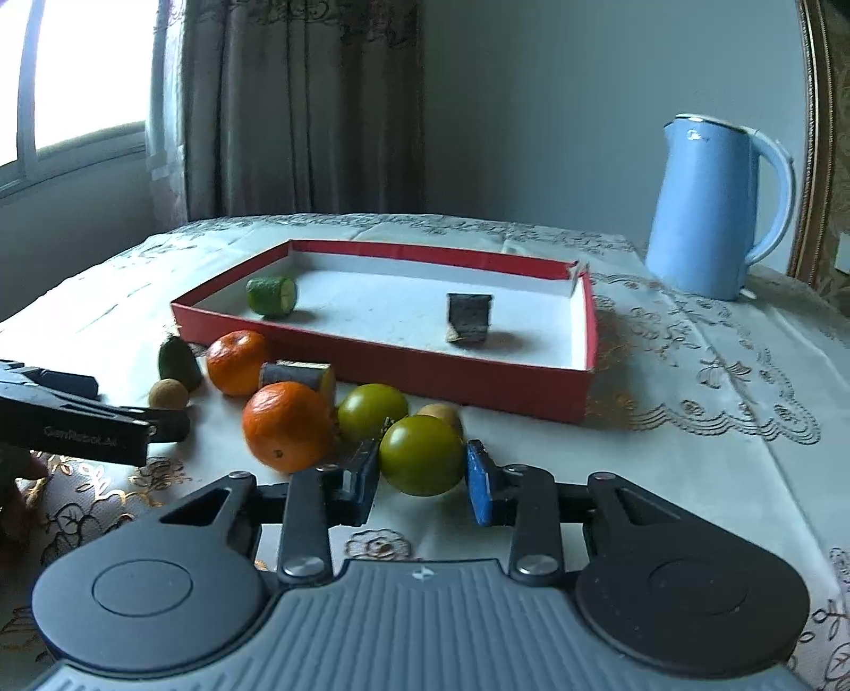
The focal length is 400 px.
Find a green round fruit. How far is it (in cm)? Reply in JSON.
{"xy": [423, 454], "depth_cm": 12.9}
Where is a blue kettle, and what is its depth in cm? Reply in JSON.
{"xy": [700, 250], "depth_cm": 39.5}
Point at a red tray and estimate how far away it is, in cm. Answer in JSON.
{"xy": [370, 310], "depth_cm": 33.7}
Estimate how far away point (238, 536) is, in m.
0.068
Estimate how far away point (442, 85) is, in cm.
115.2
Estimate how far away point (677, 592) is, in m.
0.043
